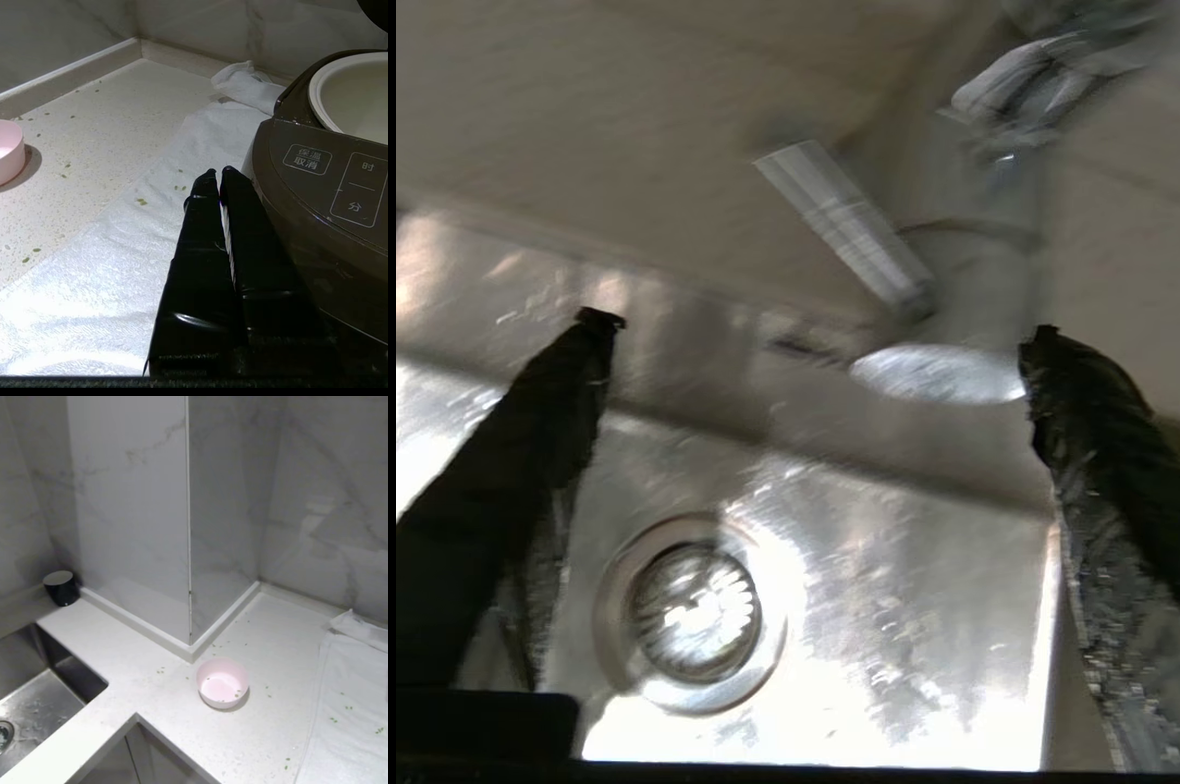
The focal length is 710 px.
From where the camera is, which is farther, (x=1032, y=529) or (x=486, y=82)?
(x=1032, y=529)

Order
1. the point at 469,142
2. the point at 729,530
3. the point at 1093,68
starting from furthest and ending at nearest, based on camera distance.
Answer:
the point at 729,530 > the point at 469,142 > the point at 1093,68

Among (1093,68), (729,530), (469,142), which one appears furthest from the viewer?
(729,530)

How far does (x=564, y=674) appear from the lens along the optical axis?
0.38 meters

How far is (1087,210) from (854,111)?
3.55 inches

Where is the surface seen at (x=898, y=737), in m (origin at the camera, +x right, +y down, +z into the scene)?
(0.062, 0.196, 0.406)

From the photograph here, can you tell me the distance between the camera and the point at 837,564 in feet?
1.37

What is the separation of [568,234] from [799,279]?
7.4cm

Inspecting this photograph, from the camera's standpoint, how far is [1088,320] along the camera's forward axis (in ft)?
0.84

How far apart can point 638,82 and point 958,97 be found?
0.396ft

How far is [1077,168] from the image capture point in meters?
0.26

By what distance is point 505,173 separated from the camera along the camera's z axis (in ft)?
0.71

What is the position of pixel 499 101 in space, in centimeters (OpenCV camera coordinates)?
(-9.1, -9.1, 22.0)

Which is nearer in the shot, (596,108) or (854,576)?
(596,108)

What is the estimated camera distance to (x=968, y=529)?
441mm

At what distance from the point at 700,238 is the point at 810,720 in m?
0.29

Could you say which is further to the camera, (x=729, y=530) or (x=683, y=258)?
(x=729, y=530)

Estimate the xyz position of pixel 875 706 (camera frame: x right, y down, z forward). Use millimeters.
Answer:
(48, 178, 405)

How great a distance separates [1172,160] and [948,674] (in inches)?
11.70

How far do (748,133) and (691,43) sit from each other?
0.119 ft

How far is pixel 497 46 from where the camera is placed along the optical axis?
223 millimetres

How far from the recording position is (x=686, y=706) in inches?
15.05

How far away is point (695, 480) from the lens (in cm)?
40.8
